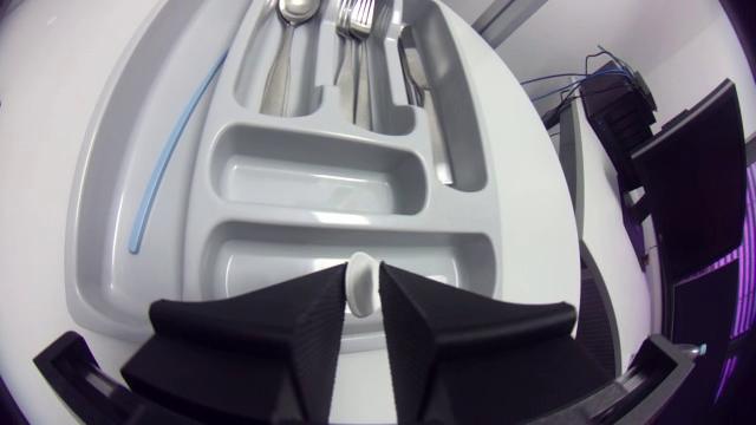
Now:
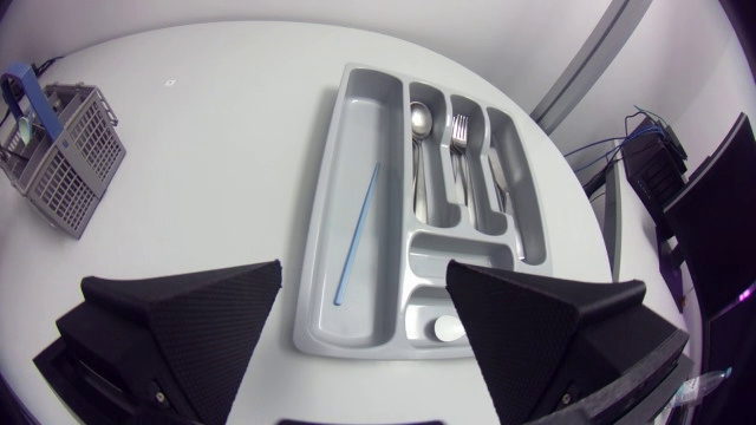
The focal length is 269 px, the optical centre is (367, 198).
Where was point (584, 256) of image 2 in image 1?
[540, 193]
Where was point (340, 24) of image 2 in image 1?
out of view
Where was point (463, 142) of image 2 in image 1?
[365, 28]
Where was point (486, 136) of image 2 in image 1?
[394, 17]
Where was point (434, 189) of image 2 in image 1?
[302, 75]
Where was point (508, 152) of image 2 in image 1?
[431, 43]
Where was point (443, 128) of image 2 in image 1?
[329, 4]
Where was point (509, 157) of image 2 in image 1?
[432, 49]
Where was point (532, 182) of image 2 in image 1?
[464, 76]
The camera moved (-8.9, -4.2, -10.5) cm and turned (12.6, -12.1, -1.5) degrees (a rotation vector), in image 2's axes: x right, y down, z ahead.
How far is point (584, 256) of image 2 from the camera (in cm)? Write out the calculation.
In image 1: (540, 193)
Lens distortion: too large to triangulate
Depth by eye ≈ 34.8 cm
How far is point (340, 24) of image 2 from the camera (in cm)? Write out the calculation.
In image 1: out of view, so can't triangulate
Depth by eye ≈ 55.2 cm
